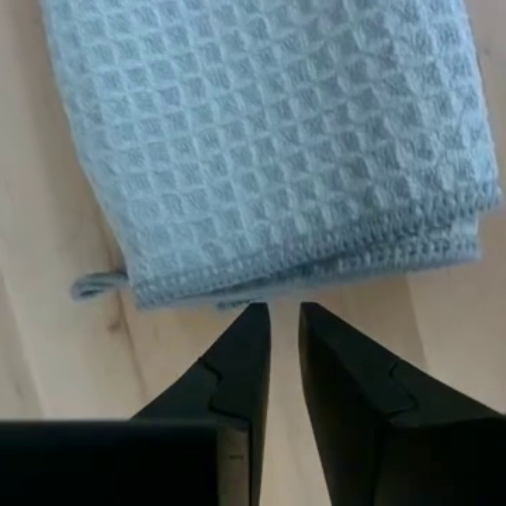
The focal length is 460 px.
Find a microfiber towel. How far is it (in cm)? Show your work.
Pixel: (280, 117)
Endpoints: (79, 154), (490, 139)
Apparent size = sqrt((490 - 79)**2 + (154 - 139)**2) = 411 px
Physical size ~ 9.4 cm
Distance = focal length * physical size / apparent size = 460 * 9.4 / 411 = 10.5 cm
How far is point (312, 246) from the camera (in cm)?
10.2
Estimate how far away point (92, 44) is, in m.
0.11
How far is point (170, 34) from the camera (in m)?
0.11
